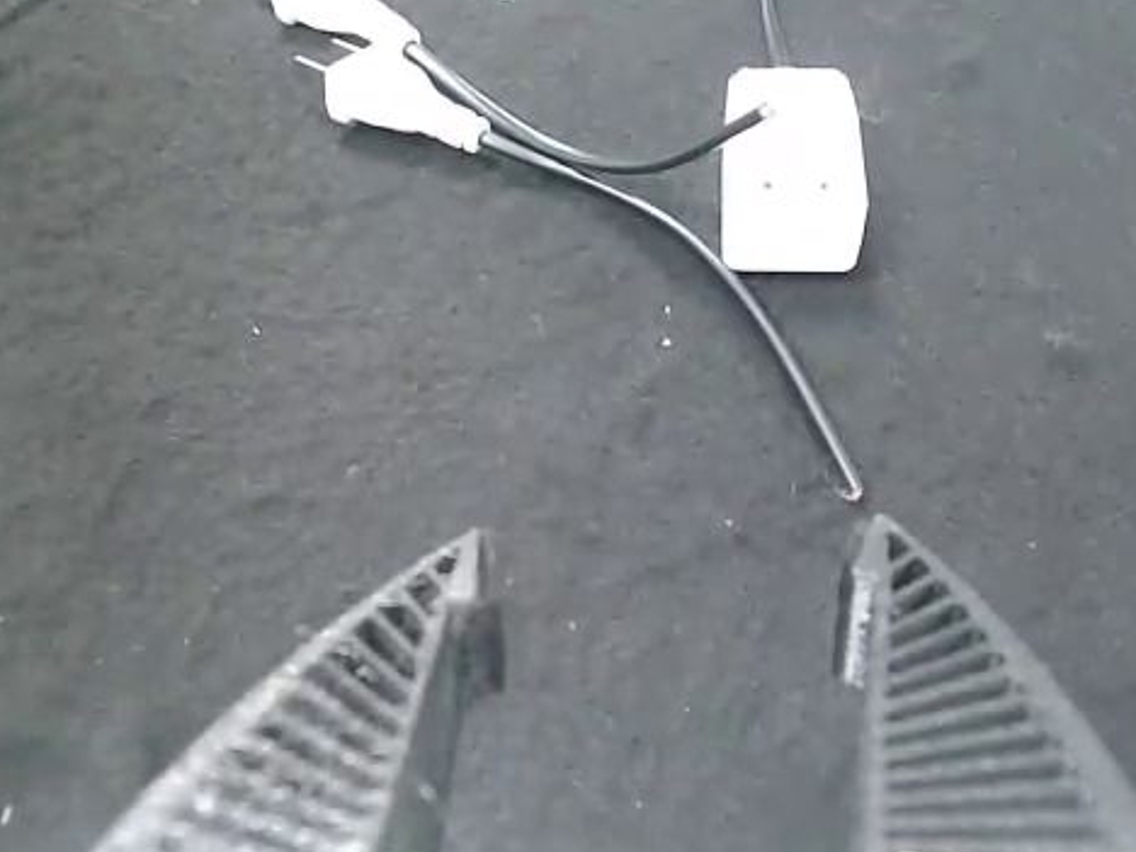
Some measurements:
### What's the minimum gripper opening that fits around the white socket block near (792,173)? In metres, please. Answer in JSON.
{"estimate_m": 0.030}

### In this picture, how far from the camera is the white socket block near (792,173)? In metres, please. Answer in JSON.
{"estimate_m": 0.235}

